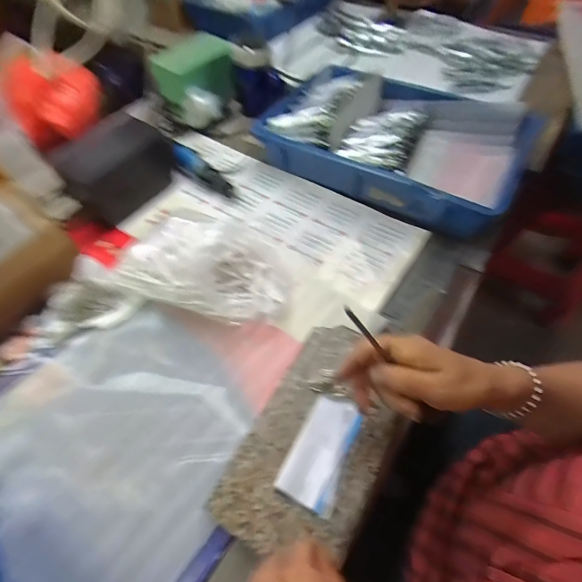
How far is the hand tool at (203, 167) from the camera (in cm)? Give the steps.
Edges: (171, 144), (234, 197)
Physical size across the line of sight ≈ 15.1 cm
Size in pixels = √((234 - 171)² + (197 - 144)²) = 82 px
Focal length ≈ 330 px
Depth = focal length × physical size / size in pixels = 330 × 15.1 / 82 = 60.8 cm
